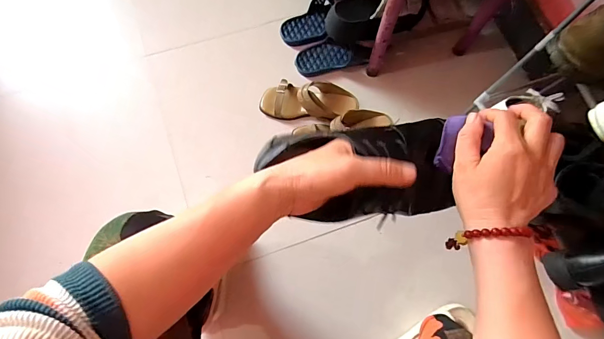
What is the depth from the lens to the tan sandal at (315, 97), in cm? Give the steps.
Edges: (260, 99), (359, 105)
True span parallel to the image plane: about 24.1 cm
Span in the image = sqrt((359 - 260)^2 + (105 - 99)^2) = 99 px
Focal length: about 350 px
Distance from the camera = focal length * true span / span in the image = 350 * 24.1 / 99 = 85.2 cm
